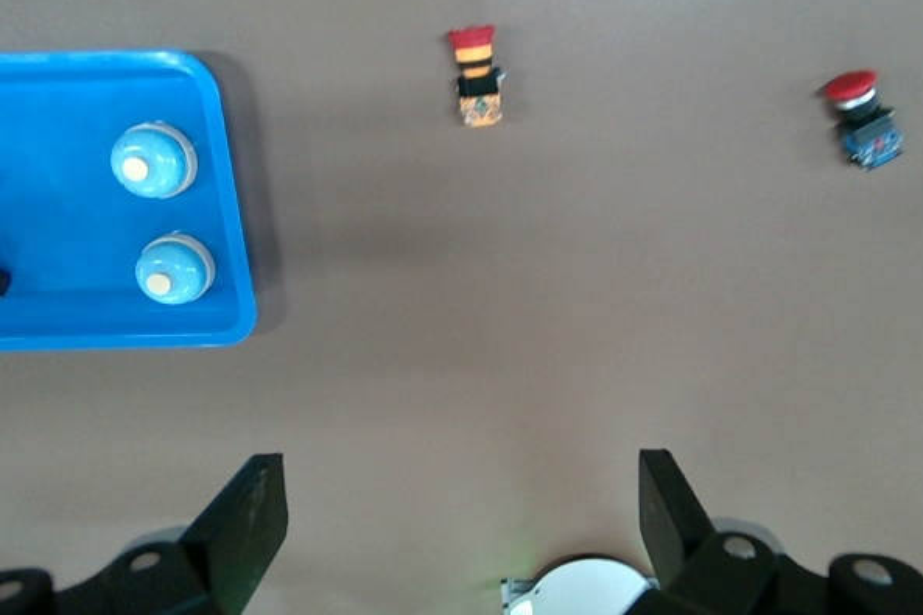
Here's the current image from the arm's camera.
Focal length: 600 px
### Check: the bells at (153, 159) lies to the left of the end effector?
Yes

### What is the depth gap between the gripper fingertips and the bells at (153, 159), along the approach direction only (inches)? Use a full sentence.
Counting only the direction the gripper points, the bells at (153, 159) is ahead of the jaw tips by 13.5 inches.

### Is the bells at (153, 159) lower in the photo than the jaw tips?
No.

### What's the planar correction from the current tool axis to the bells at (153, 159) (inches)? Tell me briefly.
You'd move 10.7 inches left and 3.6 inches up.

